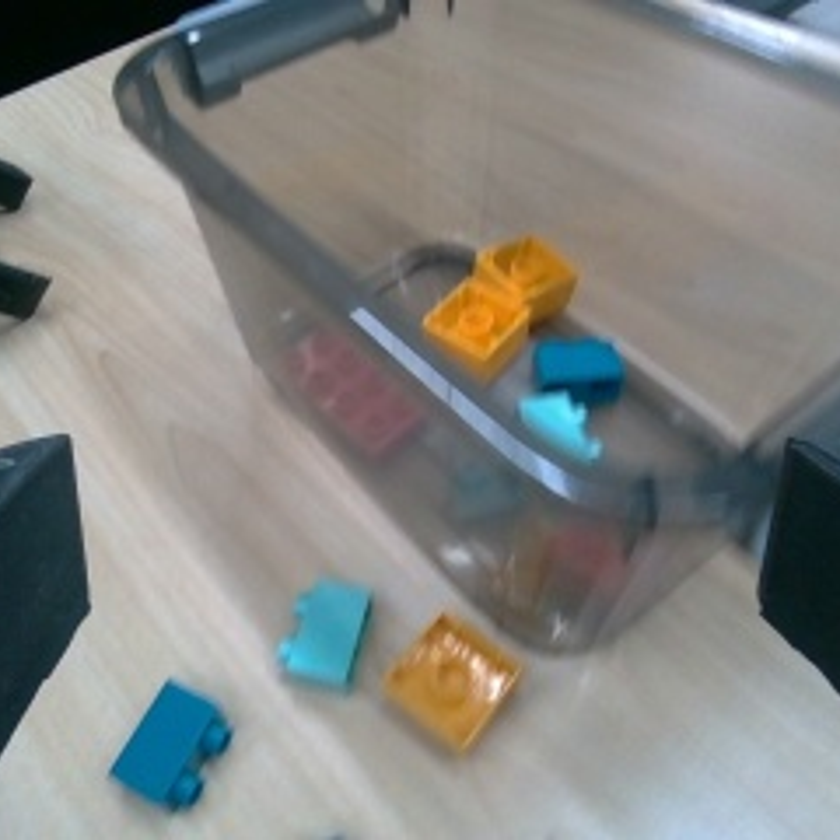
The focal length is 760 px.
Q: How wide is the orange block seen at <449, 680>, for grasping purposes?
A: 3.1 centimetres wide.
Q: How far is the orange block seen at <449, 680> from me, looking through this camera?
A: Somewhere near 23.5 centimetres.
